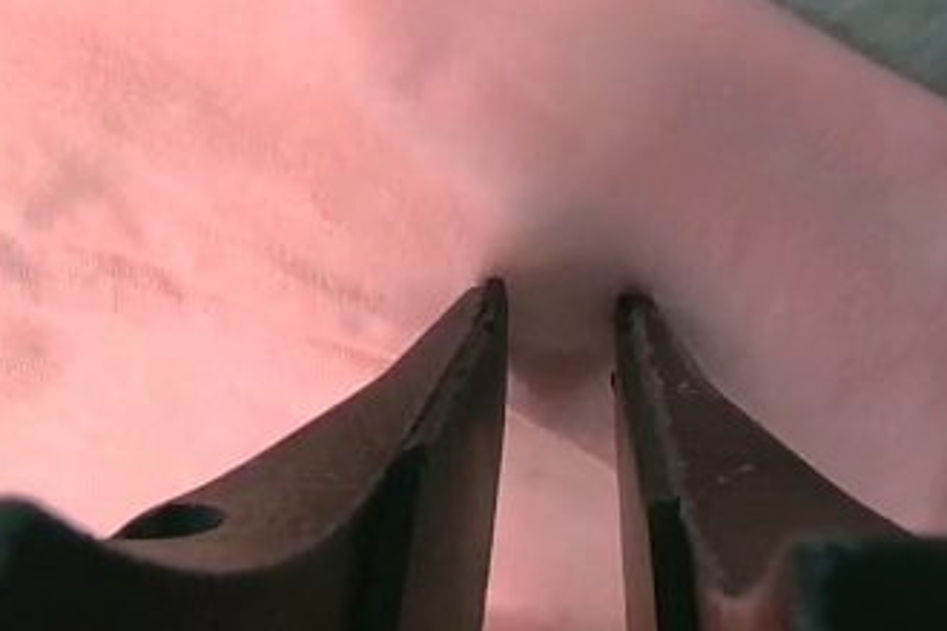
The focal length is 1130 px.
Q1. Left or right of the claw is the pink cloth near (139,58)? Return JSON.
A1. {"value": "left"}

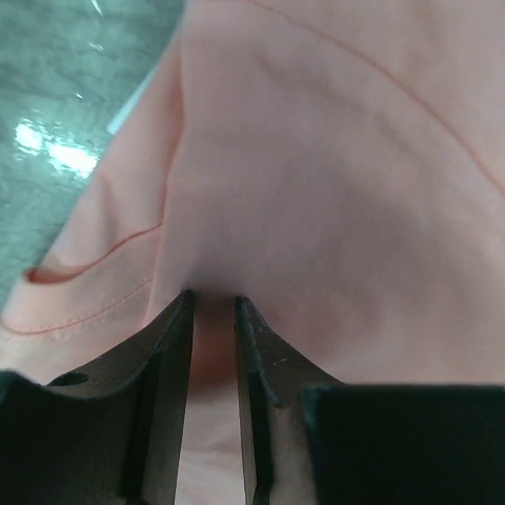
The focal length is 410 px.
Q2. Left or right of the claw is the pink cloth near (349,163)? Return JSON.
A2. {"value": "right"}

